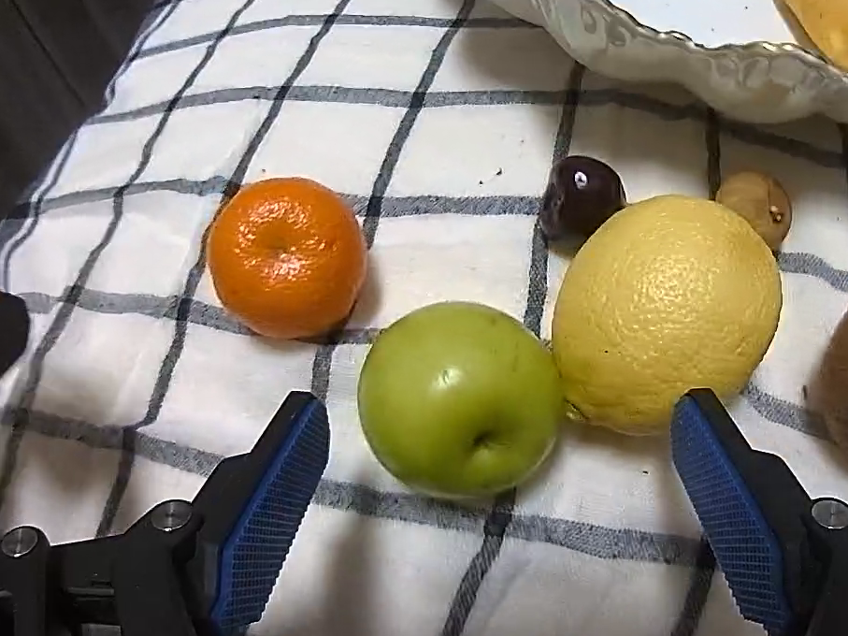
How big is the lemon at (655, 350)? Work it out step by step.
Physical span ≈ 5.8 cm
Endpoints: (631, 435), (700, 197)
Apparent span = √((700 - 631)² + (435 - 197)²) = 248 px
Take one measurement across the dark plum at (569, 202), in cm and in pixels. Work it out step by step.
Physical span ≈ 2.8 cm
Endpoints: (541, 227), (610, 167)
Apparent span = √((610 - 541)² + (227 - 167)²) = 91 px
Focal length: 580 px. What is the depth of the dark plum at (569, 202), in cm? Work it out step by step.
Distance = focal length · physical span / apparent span = 580 · 2.8 / 91 = 17.8 cm
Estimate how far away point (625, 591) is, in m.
0.13
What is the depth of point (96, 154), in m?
0.22
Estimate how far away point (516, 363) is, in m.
0.12
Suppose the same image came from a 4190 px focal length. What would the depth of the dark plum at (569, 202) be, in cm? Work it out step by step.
Distance = focal length · physical span / apparent span = 4190 · 2.8 / 91 = 128.9 cm
